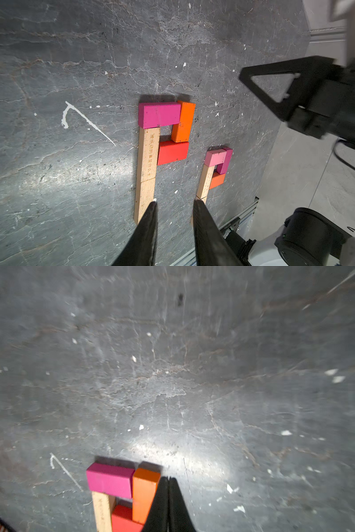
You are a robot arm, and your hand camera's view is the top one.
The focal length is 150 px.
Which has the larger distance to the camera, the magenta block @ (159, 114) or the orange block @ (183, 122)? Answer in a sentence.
Comparing the orange block @ (183, 122) and the magenta block @ (159, 114), the more distant object is the orange block.
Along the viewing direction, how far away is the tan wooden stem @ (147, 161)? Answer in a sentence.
Relative to the camera, the tan wooden stem @ (147, 161) sits at a depth of 20.6 cm.
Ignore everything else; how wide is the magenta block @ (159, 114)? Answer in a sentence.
The real-world width of the magenta block @ (159, 114) is close to 3.1 cm.
